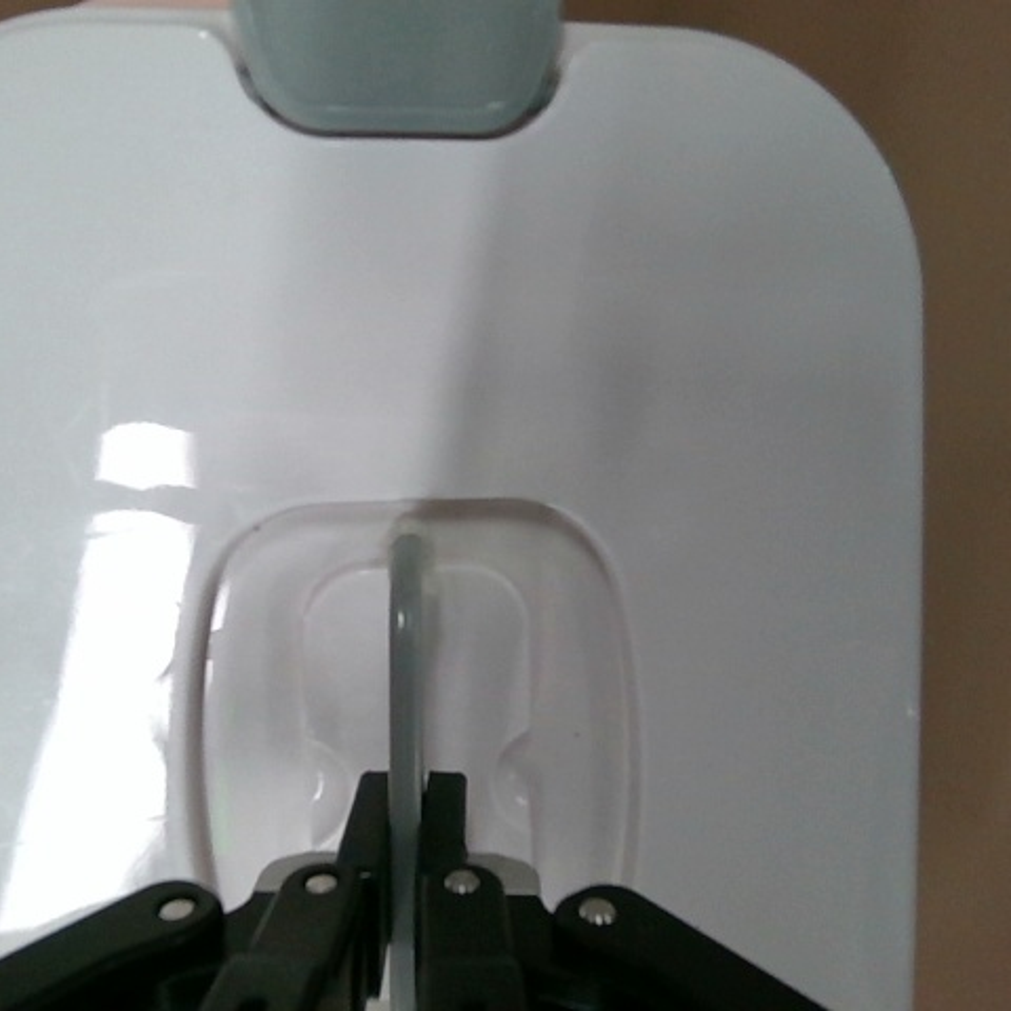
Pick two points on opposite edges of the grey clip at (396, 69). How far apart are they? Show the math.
True size ≈ 7.0 cm
Endpoints: (241, 69), (557, 69)
Size in the image = 557 - 241 = 316 px
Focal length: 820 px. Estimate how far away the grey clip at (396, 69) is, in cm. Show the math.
Depth = focal length · true size / size in the image = 820 · 7.0 / 316 = 18.2 cm
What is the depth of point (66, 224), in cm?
18.5
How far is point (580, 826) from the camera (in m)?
0.212
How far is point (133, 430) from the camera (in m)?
0.194
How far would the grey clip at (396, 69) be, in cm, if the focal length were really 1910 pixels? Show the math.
Depth = focal length · true size / size in the image = 1910 · 7.0 / 316 = 42.3 cm
